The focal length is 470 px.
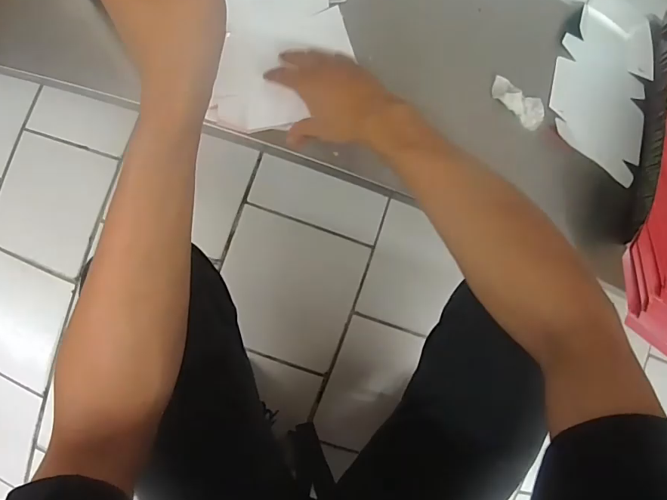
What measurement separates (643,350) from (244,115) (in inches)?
33.13

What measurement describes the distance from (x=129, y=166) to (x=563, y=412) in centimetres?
29.2

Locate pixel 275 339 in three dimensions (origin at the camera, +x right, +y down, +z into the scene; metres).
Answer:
(-0.084, 0.131, 0.670)

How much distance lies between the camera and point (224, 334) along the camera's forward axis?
1.267ft

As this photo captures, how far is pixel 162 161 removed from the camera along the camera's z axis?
240mm

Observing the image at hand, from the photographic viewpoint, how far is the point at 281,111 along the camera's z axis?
1.654 ft

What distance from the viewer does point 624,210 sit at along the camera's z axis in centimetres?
57.4

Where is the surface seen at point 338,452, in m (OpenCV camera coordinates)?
(0.015, 0.306, 0.660)

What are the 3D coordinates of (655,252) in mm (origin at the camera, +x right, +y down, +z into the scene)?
(384, 4, 454)

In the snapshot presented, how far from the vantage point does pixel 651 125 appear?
57.9 cm

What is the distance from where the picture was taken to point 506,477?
1.210ft

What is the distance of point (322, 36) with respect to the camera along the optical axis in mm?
512

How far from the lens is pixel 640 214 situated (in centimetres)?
57.0

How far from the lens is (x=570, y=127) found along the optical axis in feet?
1.853
